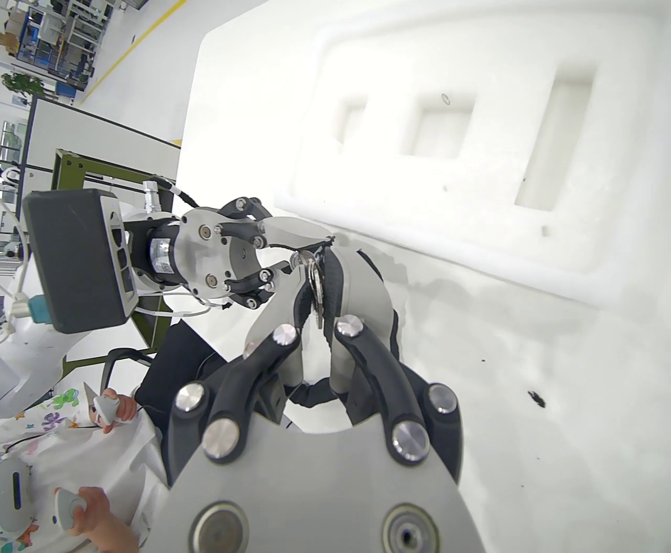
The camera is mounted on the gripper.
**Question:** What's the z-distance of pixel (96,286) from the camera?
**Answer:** about 12.4 centimeters

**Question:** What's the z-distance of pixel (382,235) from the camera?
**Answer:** about 22.1 centimeters

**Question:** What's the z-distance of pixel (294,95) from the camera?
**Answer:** about 33.0 centimeters

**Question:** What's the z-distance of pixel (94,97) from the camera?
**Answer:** about 394.2 centimeters

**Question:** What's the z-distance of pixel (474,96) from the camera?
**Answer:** about 18.0 centimeters

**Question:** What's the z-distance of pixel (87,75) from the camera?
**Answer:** about 404.9 centimeters

